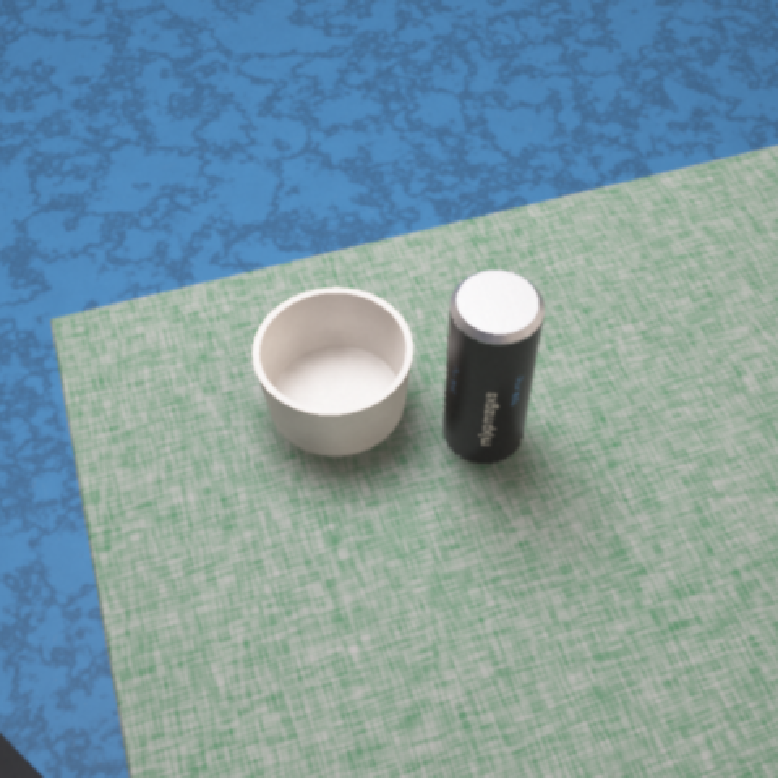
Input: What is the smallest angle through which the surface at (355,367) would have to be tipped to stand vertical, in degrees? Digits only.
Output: 90
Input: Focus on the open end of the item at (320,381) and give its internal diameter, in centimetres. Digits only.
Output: 9.3
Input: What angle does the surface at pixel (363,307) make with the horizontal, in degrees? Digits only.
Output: 85
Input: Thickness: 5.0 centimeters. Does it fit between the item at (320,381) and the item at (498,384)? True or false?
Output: false
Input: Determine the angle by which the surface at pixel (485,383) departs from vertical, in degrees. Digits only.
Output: 0
